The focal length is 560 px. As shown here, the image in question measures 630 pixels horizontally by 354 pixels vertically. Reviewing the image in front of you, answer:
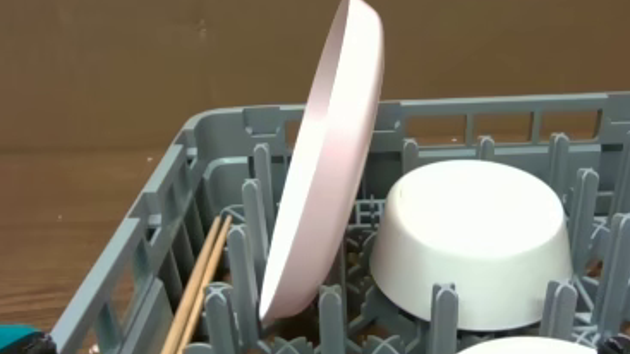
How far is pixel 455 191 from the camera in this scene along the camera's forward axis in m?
0.32

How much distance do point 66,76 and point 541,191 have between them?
51.4 centimetres

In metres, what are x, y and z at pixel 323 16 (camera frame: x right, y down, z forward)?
(0.009, -0.165, 0.569)

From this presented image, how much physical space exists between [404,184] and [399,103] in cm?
11.7

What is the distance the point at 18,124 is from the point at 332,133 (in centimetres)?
54.4

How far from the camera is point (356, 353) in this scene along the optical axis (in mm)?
318

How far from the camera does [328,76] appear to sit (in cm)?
35.4

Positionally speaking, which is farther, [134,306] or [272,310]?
[134,306]

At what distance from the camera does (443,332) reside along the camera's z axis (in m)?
0.26

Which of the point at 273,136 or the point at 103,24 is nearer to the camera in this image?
the point at 273,136

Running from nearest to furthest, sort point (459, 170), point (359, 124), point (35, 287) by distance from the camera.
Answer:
point (359, 124) → point (459, 170) → point (35, 287)

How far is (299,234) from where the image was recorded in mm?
233

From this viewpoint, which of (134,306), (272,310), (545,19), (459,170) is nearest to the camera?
(272,310)

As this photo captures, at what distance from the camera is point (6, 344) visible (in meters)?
0.36

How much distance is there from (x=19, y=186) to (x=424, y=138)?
0.42 m

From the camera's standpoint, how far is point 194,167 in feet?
1.36

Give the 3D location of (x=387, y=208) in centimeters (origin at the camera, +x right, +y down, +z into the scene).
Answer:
(4.2, 1.8, 32.0)

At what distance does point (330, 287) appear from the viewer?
25.4 cm

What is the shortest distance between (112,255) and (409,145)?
23.9 cm

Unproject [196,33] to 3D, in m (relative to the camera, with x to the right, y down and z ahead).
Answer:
(-0.124, -0.151, 0.584)

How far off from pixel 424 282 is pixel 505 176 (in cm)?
9.1

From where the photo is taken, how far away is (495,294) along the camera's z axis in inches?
10.95

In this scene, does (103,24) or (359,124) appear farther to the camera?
(103,24)
